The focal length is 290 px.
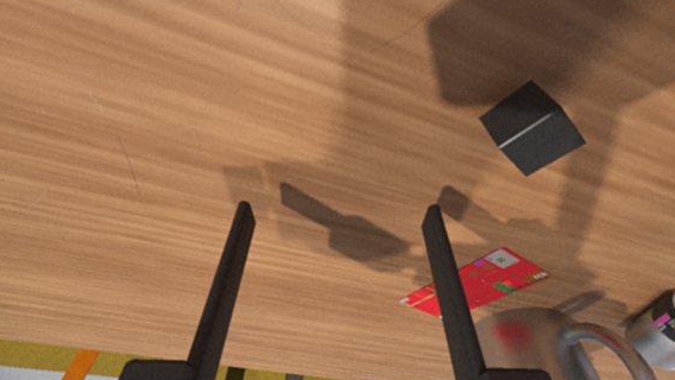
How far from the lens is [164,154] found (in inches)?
4.86

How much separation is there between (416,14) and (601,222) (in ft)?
0.483

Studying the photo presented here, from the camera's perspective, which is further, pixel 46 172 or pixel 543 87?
pixel 46 172

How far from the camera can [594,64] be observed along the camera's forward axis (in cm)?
9.5

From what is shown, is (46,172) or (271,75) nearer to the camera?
(271,75)

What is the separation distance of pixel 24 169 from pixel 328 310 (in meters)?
0.196

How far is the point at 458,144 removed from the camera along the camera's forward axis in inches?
4.64

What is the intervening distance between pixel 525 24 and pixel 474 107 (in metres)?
0.028

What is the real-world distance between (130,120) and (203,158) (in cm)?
2.9

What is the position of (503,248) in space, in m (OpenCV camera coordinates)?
(0.094, 0.034, 0.166)

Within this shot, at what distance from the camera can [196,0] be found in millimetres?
84

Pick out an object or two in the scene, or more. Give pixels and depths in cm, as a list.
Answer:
- card (484, 282): 19.2 cm
- mug (560, 352): 19.7 cm
- block (531, 128): 9.0 cm

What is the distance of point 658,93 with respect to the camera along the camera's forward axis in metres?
0.102

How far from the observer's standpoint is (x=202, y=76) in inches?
3.92

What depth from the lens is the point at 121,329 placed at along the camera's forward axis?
0.262 metres

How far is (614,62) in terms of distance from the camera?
0.311 feet

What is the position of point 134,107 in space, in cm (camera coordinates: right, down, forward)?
(-7.6, -3.1, 10.8)

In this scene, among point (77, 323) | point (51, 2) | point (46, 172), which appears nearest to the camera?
point (51, 2)
